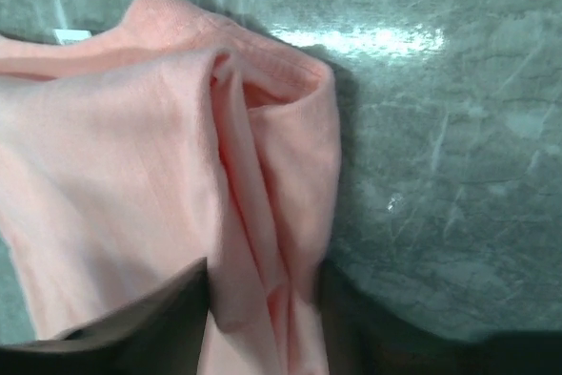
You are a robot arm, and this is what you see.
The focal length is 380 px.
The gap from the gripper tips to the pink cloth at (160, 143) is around 6.1 cm.
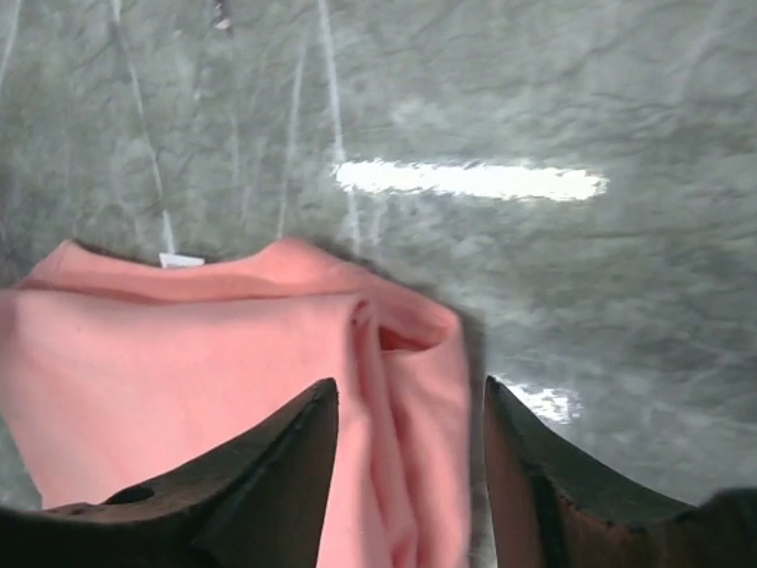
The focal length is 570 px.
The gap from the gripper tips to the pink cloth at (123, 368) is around 14.0 cm.
